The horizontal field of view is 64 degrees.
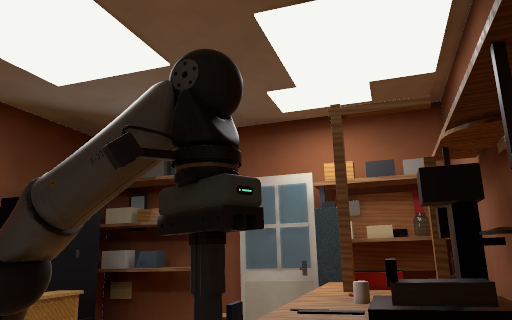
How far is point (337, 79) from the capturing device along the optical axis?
13.912 ft

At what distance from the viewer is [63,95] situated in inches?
177.34

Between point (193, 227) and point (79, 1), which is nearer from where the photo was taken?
point (193, 227)

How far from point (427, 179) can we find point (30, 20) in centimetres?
295.4

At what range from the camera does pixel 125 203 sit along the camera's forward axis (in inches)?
241.88

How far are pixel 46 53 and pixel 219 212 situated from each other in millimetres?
3777

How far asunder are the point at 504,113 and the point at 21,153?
16.412 ft

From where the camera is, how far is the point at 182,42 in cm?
345.3

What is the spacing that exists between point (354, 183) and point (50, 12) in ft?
11.31

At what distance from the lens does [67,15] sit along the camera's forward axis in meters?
2.99

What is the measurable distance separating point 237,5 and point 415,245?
3.33 metres

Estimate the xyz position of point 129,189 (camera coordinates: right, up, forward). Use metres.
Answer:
(-1.914, -0.446, 6.172)

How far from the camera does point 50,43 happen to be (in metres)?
3.37

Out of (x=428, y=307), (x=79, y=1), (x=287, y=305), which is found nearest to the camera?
(x=428, y=307)

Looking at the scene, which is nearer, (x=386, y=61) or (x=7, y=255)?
(x=7, y=255)

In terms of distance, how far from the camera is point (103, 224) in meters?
5.62

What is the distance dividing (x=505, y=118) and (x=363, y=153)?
3.83m

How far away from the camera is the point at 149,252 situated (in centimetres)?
540.1

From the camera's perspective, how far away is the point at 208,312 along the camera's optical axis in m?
0.36

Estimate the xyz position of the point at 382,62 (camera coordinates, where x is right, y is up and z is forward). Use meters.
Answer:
(1.204, 0.928, 3.884)

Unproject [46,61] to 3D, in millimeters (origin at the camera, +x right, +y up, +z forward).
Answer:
(-1887, 887, 3675)

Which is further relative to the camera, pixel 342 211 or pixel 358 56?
pixel 358 56

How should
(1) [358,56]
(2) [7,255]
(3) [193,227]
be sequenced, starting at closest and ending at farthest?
(3) [193,227] < (2) [7,255] < (1) [358,56]
